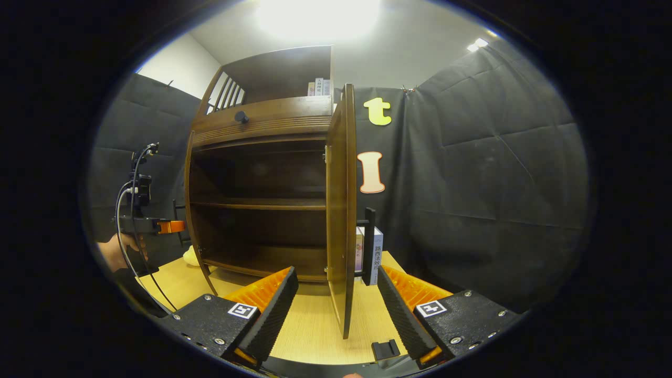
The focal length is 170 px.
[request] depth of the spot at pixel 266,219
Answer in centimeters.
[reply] 81.6 cm
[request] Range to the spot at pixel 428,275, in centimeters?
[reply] 71.9 cm
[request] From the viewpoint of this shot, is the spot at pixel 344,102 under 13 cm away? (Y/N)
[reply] N
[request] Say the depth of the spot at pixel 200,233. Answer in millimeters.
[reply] 506 mm
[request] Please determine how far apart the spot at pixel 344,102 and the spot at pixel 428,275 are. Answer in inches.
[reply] 37.9 in
